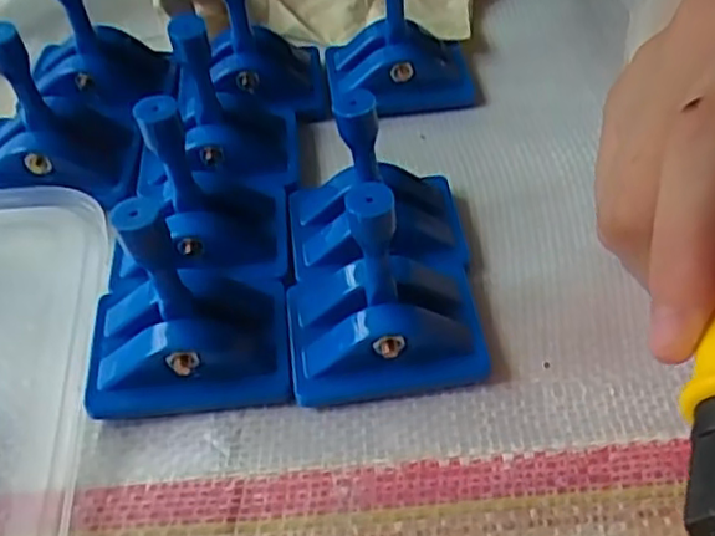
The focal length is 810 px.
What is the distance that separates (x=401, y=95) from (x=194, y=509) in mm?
143

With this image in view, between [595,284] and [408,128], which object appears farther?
[408,128]

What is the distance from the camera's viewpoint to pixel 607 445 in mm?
166

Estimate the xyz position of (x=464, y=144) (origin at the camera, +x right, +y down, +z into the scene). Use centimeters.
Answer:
(3.2, -3.7, 24.3)

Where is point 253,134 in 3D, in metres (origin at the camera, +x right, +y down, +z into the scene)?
(-0.029, -0.037, 0.231)

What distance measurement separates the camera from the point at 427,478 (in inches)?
6.48

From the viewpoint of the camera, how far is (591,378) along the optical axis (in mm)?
182

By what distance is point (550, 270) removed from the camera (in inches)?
8.05

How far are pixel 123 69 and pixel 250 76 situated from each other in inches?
1.64

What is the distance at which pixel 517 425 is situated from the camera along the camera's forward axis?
0.572 feet

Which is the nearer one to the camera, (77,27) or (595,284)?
(595,284)

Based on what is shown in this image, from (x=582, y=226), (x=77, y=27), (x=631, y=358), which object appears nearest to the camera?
(x=631, y=358)

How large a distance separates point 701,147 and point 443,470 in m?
0.08

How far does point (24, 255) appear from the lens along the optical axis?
21.5cm

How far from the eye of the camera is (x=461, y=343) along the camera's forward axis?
181 millimetres

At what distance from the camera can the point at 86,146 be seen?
0.23m

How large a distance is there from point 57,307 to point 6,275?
0.02 meters

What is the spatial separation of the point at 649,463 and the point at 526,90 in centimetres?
13.8

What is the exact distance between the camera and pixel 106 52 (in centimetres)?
25.6

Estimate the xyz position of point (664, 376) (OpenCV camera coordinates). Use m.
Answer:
(0.070, 0.025, 0.180)

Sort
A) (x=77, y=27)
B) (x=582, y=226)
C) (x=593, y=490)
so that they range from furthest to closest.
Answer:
(x=77, y=27) > (x=582, y=226) > (x=593, y=490)

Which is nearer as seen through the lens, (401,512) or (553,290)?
(401,512)

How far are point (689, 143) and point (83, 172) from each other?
160mm
